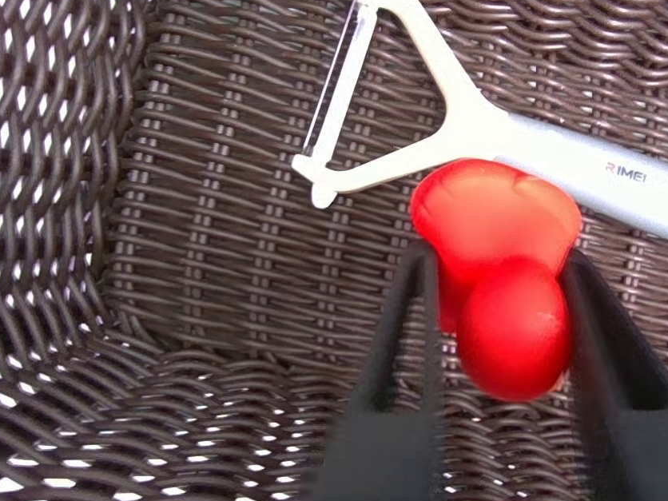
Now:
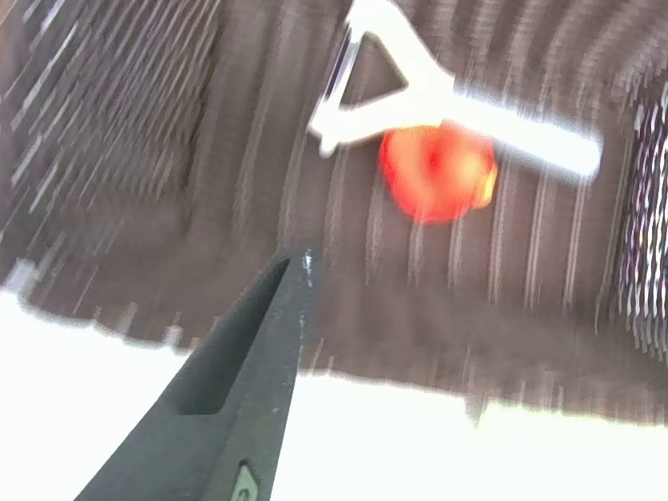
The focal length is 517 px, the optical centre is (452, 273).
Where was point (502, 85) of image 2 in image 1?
[583, 112]
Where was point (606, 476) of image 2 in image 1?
out of view
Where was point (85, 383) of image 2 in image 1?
out of view
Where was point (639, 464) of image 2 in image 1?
out of view
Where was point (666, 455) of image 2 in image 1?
out of view
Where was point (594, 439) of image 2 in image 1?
out of view
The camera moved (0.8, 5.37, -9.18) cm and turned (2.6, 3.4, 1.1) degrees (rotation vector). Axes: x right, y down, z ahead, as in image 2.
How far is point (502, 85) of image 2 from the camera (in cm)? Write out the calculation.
Match in image 1: (583, 112)
Lens distortion: small
Without the rotation = (583, 112) rotated by (-2.6, -3.4, -1.1) degrees = (547, 137)
Disparity in y = 137 − 85 = 52 px
Pixels from centre = 137 − 273 = -136 px
Depth = (focal length × move down − pixels from centre × move ahead) / disparity = (517 × 5.37 − (-136) × (-9.18)) / 52 = (2776.29 − 1248.48) / 52 = 1527.81 / 52 = 29.4 cm
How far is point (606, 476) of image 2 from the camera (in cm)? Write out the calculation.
Match in image 1: out of view, so can't triangulate
Depth ≈ 30.0 cm
